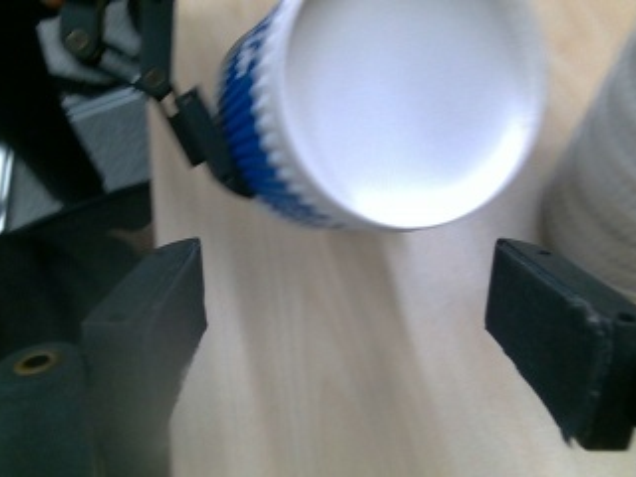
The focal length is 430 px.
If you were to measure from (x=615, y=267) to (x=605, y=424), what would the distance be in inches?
4.63

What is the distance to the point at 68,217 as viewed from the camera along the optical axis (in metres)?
0.433

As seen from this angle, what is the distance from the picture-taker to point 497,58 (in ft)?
0.312

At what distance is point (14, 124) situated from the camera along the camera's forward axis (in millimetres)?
372

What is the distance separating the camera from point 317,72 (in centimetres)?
8.6

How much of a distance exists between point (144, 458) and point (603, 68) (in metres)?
0.270

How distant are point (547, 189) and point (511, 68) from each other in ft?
0.380

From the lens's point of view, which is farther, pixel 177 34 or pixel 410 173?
pixel 177 34

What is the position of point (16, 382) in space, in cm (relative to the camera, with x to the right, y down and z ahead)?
(-4.2, 2.0, 5.9)

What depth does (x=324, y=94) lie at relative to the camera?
0.088m

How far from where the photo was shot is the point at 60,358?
6.4cm

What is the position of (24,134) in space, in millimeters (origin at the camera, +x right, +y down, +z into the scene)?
(-266, -95, 383)

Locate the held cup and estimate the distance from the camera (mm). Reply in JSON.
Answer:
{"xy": [392, 108], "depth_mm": 92}

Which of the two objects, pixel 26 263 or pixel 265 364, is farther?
pixel 26 263

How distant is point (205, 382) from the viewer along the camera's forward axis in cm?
18.6

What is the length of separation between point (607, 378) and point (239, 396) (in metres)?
0.145

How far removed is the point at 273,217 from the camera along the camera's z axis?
0.218m

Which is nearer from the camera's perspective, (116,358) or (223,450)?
(116,358)
